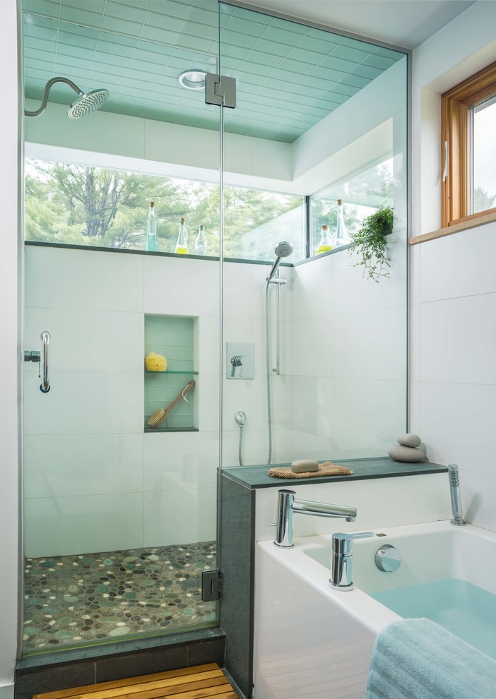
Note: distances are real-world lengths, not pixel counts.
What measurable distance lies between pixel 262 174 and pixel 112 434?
1.23 meters

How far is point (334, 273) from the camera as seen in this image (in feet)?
7.77

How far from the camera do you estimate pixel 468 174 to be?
2424 mm

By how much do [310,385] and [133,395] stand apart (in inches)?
29.7

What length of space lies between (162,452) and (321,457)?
27.5 inches

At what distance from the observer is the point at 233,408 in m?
2.17

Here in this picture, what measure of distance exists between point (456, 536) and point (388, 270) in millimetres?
1201

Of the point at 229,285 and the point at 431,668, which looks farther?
the point at 229,285

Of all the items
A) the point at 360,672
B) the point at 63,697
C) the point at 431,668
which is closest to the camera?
the point at 431,668

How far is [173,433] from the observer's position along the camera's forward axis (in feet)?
6.81

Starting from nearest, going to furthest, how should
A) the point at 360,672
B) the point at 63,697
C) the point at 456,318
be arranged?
the point at 360,672
the point at 63,697
the point at 456,318

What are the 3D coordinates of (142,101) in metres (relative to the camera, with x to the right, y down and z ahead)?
(-0.41, -0.96, 2.05)

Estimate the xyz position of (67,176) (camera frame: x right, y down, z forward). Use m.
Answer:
(-0.67, -0.64, 1.95)

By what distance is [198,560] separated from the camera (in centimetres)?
211

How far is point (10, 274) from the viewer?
1867mm

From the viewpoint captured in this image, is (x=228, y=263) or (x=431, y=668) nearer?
(x=431, y=668)

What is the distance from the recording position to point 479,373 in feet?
6.97

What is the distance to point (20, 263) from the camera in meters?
1.92

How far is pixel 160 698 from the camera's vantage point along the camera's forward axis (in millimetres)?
1837

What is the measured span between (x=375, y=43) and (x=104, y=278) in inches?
67.6

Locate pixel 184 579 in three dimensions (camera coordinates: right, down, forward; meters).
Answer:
(-0.25, 0.91, 2.09)

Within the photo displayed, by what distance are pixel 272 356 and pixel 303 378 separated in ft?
0.58

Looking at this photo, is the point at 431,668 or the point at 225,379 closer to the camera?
the point at 431,668
